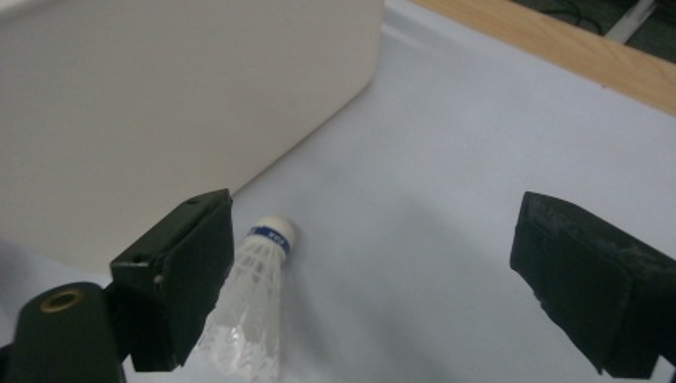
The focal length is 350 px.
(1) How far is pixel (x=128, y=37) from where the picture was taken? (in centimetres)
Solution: approximately 11.2 centimetres
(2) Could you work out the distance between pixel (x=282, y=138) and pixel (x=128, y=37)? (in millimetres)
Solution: approximately 115 millimetres
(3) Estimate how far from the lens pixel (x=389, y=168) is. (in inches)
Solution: approximately 9.4 inches
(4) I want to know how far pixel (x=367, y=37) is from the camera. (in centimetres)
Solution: approximately 22.1 centimetres
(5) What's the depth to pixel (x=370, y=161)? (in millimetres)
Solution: approximately 240 millimetres
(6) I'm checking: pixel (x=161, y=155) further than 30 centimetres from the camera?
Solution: nope
